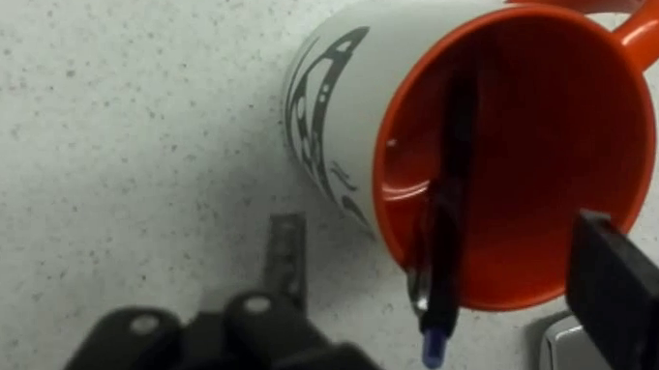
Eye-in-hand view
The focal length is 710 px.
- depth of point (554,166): 0.22m
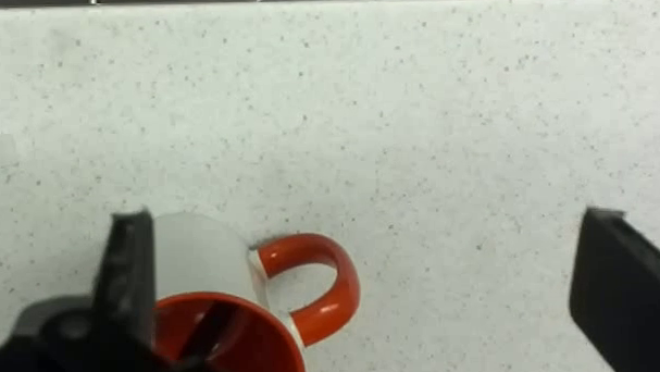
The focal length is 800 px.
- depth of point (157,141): 0.37m
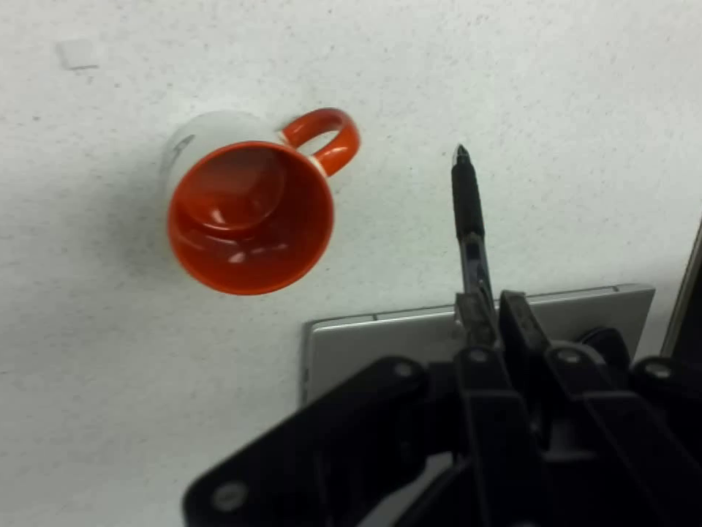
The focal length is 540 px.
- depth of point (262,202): 0.37m
